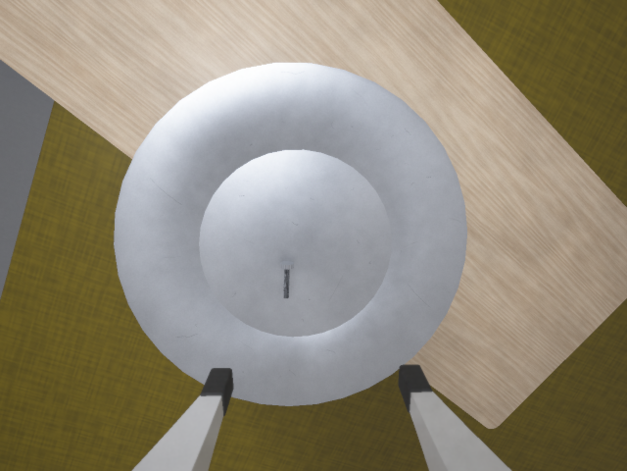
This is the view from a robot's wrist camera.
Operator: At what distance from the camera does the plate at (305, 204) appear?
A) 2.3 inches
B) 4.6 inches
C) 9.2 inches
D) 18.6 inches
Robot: C) 9.2 inches
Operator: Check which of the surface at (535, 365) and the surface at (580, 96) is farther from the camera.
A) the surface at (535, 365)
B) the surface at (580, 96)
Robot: A) the surface at (535, 365)
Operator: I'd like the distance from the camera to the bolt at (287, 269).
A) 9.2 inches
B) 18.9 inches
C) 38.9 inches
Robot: A) 9.2 inches
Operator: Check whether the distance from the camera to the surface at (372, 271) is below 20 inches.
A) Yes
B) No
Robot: A) Yes
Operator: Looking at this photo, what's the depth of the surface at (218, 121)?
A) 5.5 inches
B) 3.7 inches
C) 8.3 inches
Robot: C) 8.3 inches
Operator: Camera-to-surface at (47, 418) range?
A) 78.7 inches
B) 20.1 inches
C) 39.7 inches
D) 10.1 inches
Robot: D) 10.1 inches
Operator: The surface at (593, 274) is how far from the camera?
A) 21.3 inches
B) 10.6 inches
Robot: B) 10.6 inches
